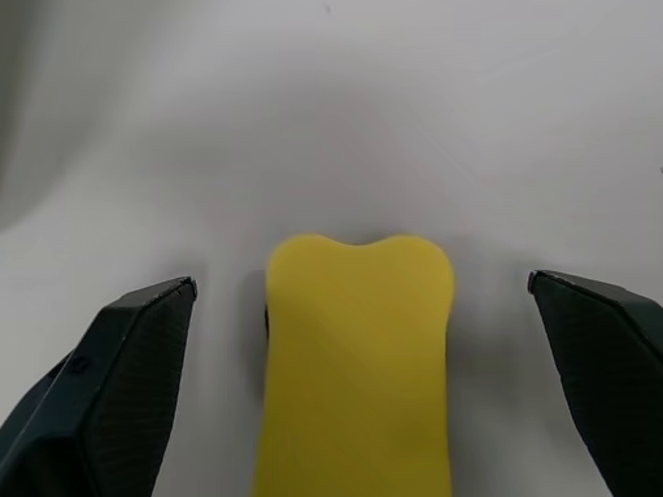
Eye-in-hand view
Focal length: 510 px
Question: Along the camera's depth axis, how much farther is point x=219, y=249 than the eraser at x=357, y=380?
Answer: 3.5 centimeters.

Question: What's the depth to point x=26, y=204?
Answer: 12.8 centimeters.

Question: Straight-line distance, point x=414, y=258 to the eraser at x=357, y=380?
Answer: 3.0 centimeters.

Question: Range to point x=53, y=217?
Answer: 12.7 centimeters.

Question: Would point x=280, y=331 be more than 4 centimeters from the camera in this shot?
Answer: Yes.

